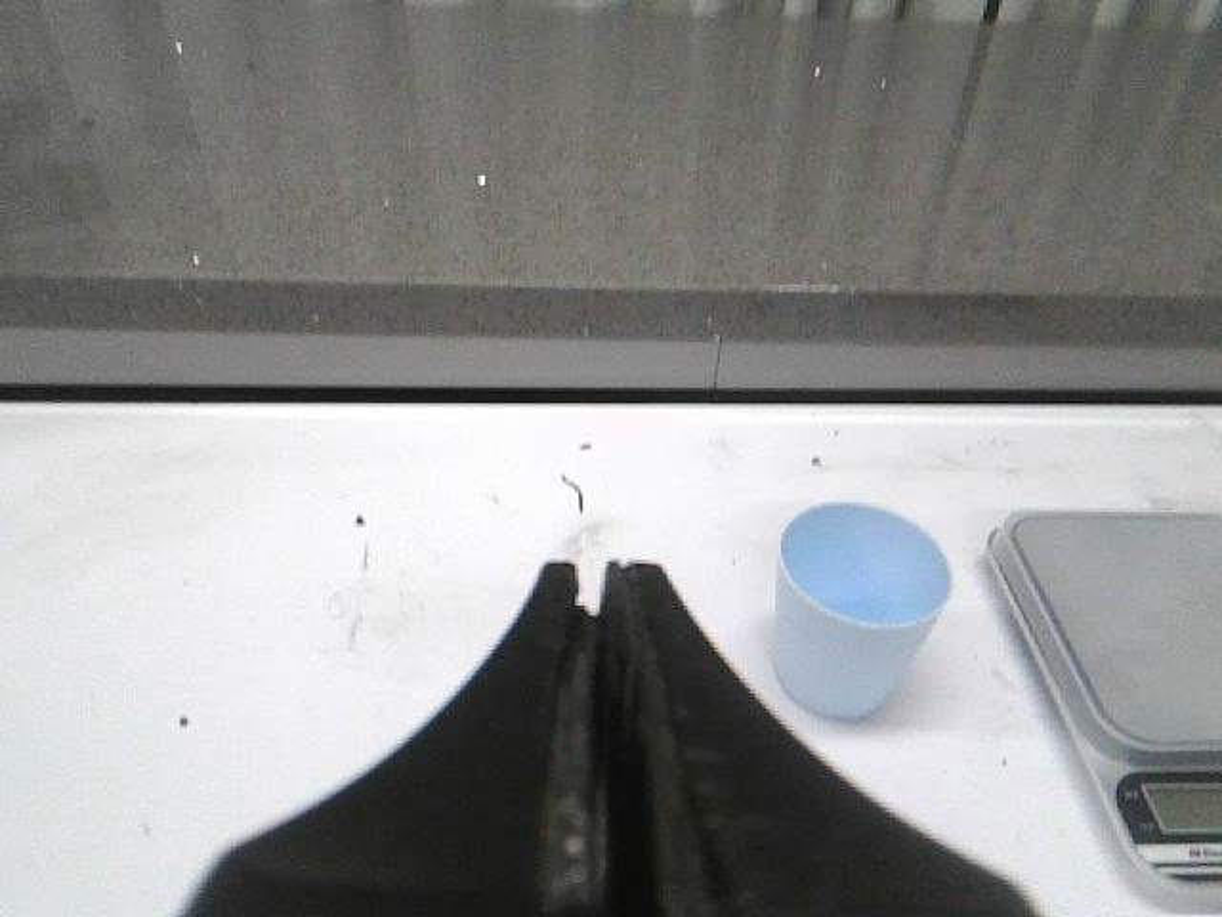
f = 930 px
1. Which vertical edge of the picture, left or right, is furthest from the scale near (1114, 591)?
Left
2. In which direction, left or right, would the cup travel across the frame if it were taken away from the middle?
Right
